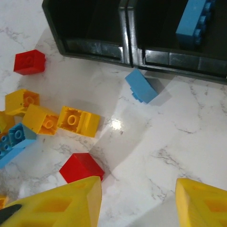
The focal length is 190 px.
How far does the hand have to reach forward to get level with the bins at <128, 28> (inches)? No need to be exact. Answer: Around 6 in.
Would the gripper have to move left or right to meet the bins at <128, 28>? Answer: Left.
